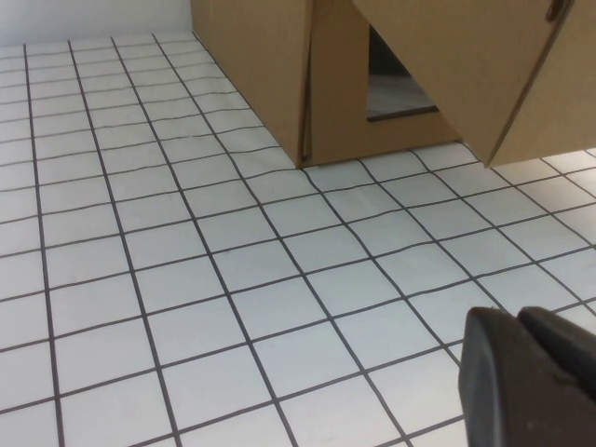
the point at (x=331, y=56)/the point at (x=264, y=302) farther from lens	the point at (x=331, y=56)
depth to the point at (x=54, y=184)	41.2 centimetres
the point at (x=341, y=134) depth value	43.7 centimetres
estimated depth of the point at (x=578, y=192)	43.4 centimetres
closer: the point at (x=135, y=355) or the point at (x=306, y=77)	the point at (x=135, y=355)
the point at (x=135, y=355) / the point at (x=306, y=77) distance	22.3 centimetres
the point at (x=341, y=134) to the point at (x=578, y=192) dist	18.6 centimetres
